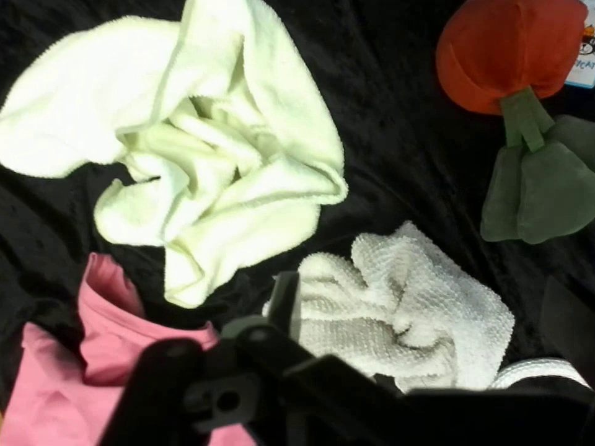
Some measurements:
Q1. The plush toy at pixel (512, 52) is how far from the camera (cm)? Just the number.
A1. 24.3

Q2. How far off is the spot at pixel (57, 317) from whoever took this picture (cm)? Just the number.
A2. 45.1

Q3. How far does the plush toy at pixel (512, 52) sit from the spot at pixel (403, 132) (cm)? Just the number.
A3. 10.0

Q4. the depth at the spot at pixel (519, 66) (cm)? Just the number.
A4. 24.5

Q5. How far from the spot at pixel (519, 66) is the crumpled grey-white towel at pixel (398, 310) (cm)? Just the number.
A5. 16.8

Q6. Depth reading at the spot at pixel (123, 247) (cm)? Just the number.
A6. 41.5

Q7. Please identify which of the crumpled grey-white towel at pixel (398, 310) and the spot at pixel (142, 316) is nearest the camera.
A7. crumpled grey-white towel at pixel (398, 310)

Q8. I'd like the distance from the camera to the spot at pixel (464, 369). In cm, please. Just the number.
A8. 32.6

